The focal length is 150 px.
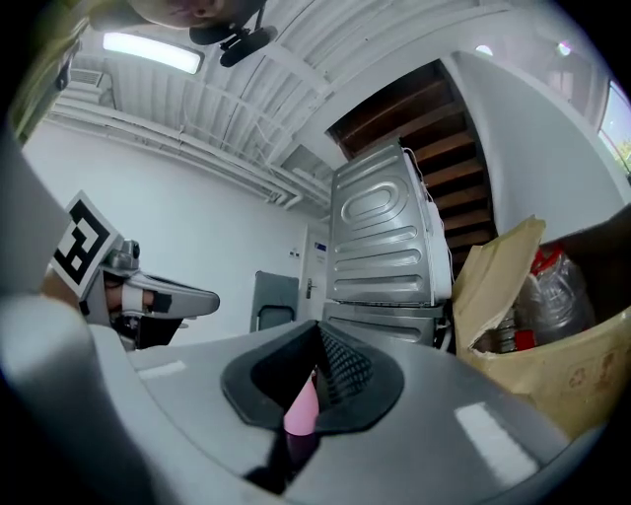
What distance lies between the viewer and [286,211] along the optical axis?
230.6cm

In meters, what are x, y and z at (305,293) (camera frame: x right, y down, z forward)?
(-0.183, 0.667, 2.280)

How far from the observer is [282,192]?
197.1 centimetres

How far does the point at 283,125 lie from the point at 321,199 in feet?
3.856

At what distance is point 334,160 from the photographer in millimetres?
1500

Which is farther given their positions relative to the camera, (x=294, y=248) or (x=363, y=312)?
(x=294, y=248)

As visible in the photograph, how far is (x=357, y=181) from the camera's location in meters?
0.742

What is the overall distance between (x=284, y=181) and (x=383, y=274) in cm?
175.1

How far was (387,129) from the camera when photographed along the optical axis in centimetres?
107.7

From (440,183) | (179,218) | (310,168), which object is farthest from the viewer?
(310,168)

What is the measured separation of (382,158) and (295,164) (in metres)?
1.474

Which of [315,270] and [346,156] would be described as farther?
[315,270]

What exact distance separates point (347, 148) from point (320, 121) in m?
0.396

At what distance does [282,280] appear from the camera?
1876 mm

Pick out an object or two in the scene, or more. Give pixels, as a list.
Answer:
- pink bottle [302,410]

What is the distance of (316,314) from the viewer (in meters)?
2.356

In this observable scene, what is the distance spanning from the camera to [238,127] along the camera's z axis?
1287 millimetres

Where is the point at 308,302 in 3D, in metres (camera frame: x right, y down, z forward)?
(-0.138, 0.814, 2.281)
